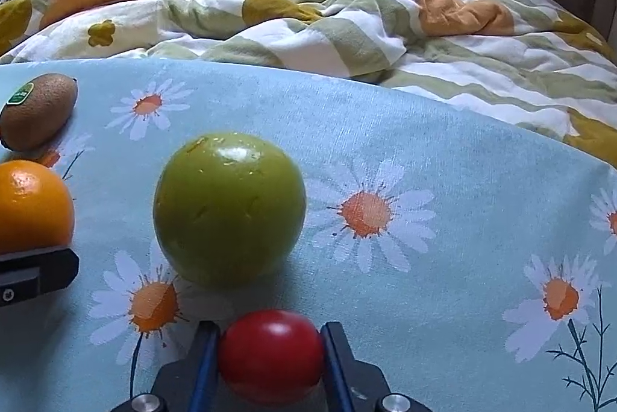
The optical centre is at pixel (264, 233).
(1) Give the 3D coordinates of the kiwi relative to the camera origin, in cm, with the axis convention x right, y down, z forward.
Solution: [-14.3, -8.4, 19.0]
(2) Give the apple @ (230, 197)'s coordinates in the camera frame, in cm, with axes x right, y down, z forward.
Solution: [-1.1, -1.3, 11.0]
